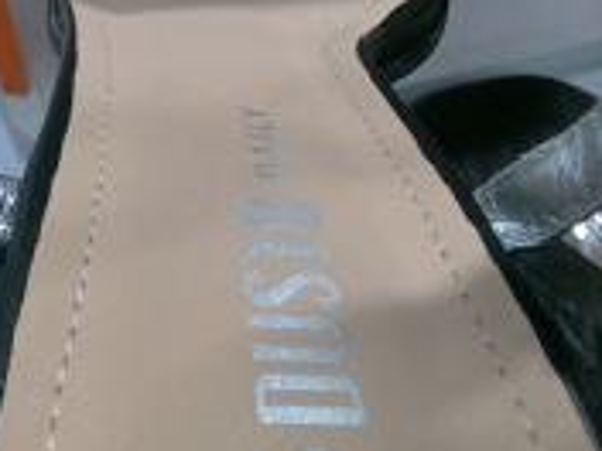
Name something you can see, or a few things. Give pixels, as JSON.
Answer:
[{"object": "tan insole", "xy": [292, 374]}]

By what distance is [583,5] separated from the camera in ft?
0.93

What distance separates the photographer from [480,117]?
214 mm

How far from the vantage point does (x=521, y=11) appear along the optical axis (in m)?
0.27

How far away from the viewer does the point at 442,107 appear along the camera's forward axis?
8.44 inches

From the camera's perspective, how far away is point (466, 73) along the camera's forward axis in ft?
0.80

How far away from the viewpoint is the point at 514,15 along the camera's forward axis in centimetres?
27.1
